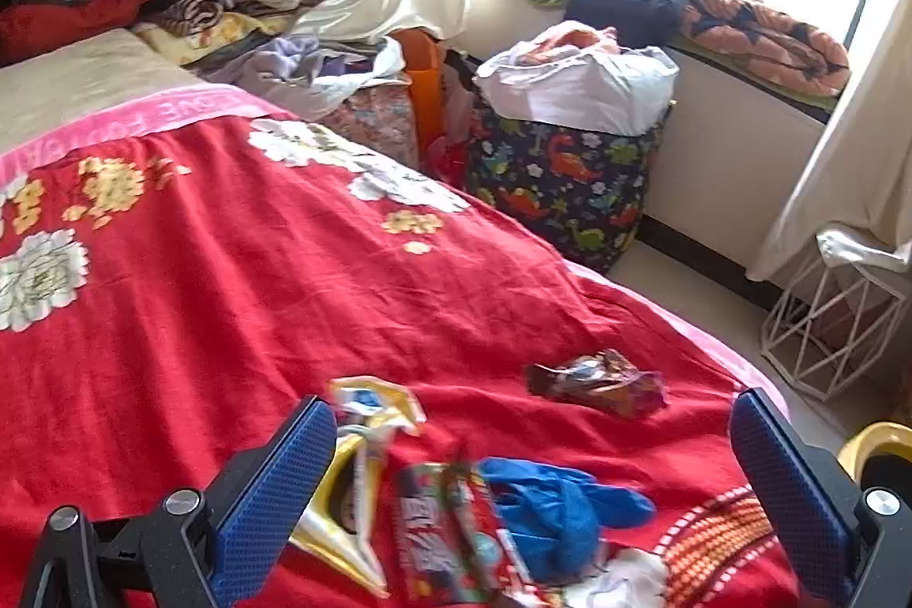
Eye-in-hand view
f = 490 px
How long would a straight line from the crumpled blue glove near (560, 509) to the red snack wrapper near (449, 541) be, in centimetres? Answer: About 5.7cm
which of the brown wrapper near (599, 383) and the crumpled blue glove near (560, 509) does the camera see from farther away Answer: The brown wrapper
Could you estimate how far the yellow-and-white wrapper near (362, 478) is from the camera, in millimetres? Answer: About 193mm
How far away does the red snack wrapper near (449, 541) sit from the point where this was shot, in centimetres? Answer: About 17.5cm
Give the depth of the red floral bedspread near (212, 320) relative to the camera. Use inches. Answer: About 9.4in
